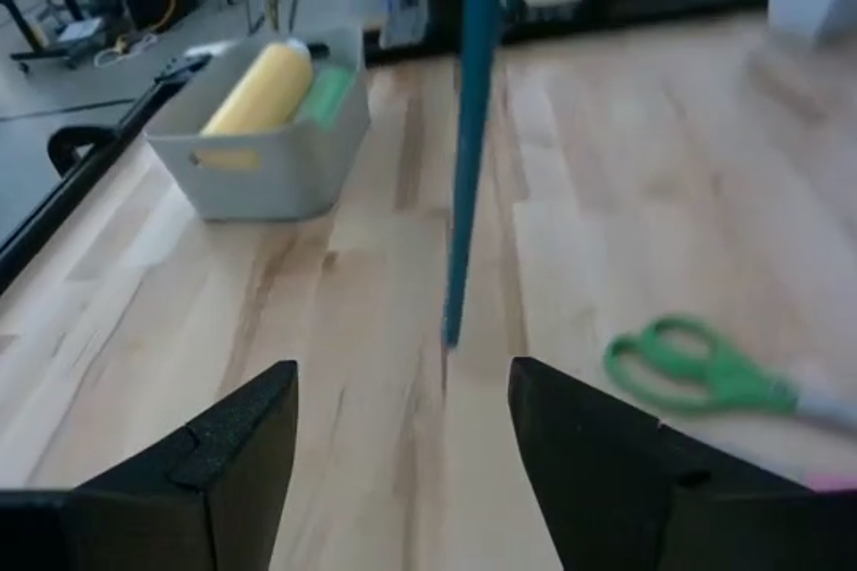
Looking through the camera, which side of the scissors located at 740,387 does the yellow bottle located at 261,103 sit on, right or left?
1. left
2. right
1. left
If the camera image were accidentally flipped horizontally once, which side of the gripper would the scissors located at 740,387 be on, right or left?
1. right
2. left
2. left
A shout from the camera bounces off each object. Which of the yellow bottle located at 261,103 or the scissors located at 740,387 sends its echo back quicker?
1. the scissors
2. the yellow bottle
1. the scissors
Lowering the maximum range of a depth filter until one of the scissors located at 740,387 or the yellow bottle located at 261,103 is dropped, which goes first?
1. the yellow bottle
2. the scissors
1. the yellow bottle
